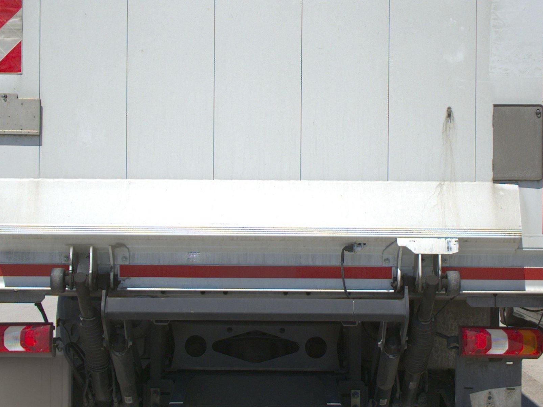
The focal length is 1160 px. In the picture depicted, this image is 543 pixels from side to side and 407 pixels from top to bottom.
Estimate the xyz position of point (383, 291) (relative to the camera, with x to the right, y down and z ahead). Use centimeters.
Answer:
(45, 35, 462)

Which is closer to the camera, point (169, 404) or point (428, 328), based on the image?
point (169, 404)

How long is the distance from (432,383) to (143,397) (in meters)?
1.28

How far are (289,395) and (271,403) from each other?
0.35 ft

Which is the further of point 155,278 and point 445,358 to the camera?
point 445,358

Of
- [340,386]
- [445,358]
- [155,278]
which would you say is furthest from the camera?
[445,358]

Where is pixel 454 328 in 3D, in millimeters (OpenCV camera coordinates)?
(908, 618, 5796)

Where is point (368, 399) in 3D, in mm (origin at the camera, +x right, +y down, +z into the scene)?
(427, 858, 5129)

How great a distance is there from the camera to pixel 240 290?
4.83m

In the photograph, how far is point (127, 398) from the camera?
16.0 ft

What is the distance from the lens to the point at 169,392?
504cm

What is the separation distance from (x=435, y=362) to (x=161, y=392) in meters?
1.57

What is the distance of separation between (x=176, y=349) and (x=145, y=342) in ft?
4.96

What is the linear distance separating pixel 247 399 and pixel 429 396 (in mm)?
808

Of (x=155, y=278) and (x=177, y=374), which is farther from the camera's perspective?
(x=177, y=374)

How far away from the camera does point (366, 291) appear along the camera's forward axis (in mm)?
4623

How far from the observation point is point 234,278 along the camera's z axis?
4.64 meters

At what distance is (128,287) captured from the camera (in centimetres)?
462

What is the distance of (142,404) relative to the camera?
205 inches

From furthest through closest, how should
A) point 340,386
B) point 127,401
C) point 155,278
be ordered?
1. point 340,386
2. point 127,401
3. point 155,278

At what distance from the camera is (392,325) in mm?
6897

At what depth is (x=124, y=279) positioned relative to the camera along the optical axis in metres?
4.69

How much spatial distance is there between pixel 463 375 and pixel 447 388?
744mm
